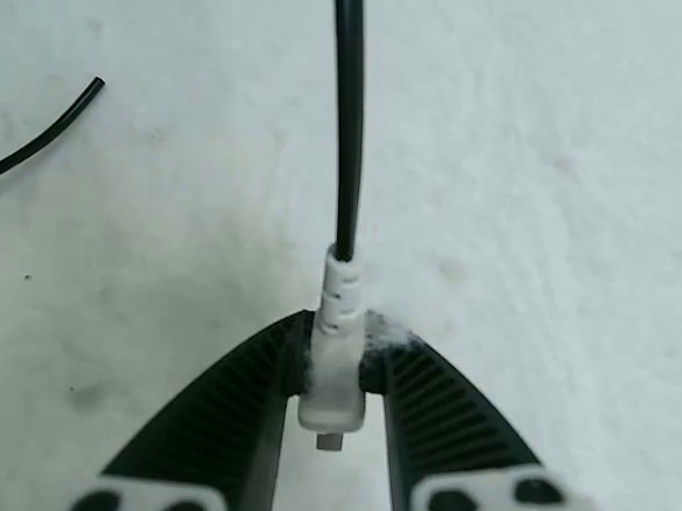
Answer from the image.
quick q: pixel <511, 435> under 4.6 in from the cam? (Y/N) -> Y.
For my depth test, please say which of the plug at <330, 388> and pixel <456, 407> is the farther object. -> The plug at <330, 388>.
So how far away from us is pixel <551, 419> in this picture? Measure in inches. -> 6.4 in.
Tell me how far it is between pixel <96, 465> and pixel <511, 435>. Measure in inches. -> 5.5 in.
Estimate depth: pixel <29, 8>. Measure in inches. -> 7.7 in.
